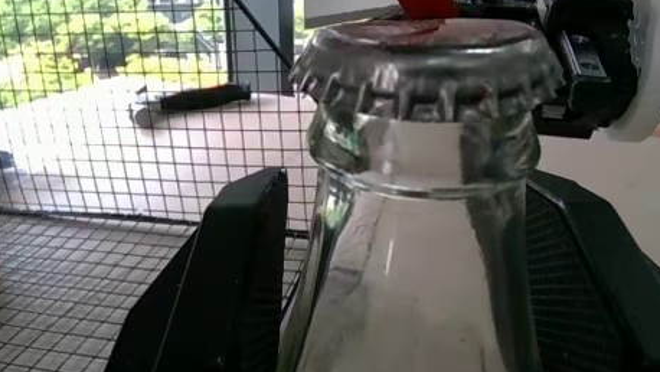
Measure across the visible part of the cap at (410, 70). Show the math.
Real size ~ 3.6 cm
Edges: (293, 70), (561, 70)
Apparent size = 561 - 293 = 268 px
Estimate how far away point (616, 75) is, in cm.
18.2
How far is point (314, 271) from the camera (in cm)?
8.1
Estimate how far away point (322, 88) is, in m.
0.08
